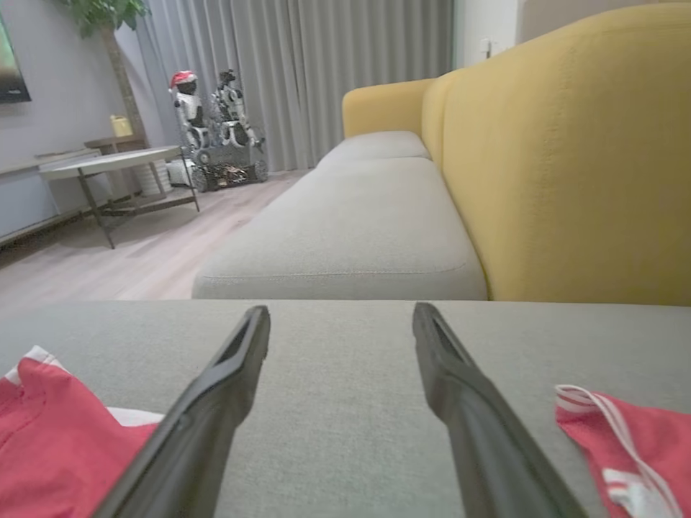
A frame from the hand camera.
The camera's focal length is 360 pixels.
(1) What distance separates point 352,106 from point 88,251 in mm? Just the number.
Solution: 2067
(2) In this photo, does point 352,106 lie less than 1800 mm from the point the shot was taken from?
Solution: No.
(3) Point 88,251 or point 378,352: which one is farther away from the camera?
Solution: point 88,251
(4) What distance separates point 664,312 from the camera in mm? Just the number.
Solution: 385
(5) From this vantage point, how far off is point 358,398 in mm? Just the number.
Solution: 278
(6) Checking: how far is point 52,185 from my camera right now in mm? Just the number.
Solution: 2216
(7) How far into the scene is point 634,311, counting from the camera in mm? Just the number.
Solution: 390
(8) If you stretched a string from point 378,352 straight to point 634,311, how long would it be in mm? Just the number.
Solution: 297
